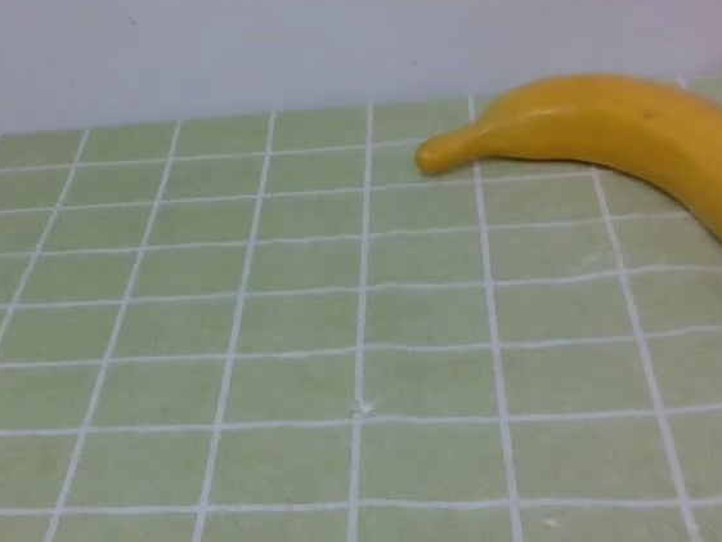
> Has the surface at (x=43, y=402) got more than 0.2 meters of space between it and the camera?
yep
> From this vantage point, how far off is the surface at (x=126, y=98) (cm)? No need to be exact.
60 centimeters
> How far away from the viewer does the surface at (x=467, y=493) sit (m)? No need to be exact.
0.36 meters
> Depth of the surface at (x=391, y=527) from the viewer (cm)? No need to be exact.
35 centimeters
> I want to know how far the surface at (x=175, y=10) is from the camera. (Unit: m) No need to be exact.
0.57 meters
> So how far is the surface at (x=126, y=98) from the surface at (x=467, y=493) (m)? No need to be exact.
0.32 meters
